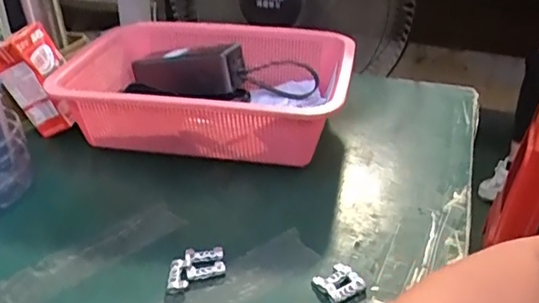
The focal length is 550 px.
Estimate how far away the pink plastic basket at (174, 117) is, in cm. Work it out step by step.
Endpoints: (52, 73), (344, 103)
Real size ≈ 33.3 cm
Size in pixels = sqrt((344 - 52)^2 + (103 - 73)^2) = 294 px
Depth = focal length * real size / size in pixels = 550 * 33.3 / 294 = 62.3 cm
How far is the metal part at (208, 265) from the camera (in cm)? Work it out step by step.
Endpoints: (185, 268), (226, 268)
Real size ≈ 3.2 cm
Size in pixels = 226 - 185 = 41 px
Depth = focal length * real size / size in pixels = 550 * 3.2 / 41 = 42.9 cm
